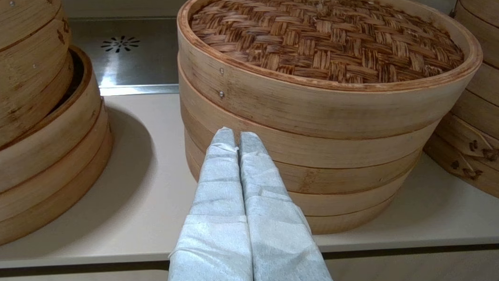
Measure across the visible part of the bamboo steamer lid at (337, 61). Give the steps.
True size ≈ 22.6 cm
Edges: (179, 39), (468, 80)
Size in pixels = √((468 − 179)² + (80 − 39)²) = 292 px
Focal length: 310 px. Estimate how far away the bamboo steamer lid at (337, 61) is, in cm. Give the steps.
Depth = focal length × true size / size in pixels = 310 × 22.6 / 292 = 24.0 cm
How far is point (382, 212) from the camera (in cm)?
33.4
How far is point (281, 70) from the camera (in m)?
0.23
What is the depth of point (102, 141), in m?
0.36
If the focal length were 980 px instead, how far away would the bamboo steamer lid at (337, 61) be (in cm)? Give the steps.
Depth = focal length × true size / size in pixels = 980 × 22.6 / 292 = 75.8 cm
